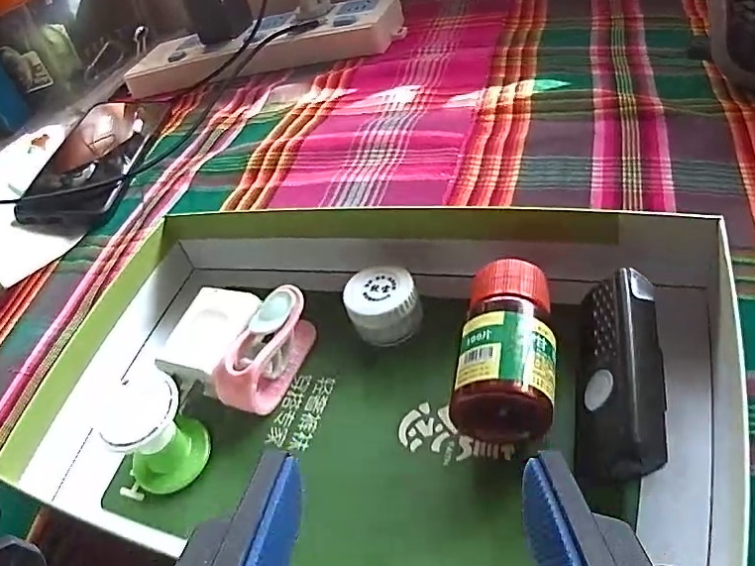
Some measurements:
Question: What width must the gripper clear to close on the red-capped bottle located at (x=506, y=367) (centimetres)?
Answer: ~3.0 centimetres

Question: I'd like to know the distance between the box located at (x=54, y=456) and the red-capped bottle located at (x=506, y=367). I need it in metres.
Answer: ~0.180 metres

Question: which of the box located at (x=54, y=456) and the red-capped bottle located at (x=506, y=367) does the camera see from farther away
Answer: The box

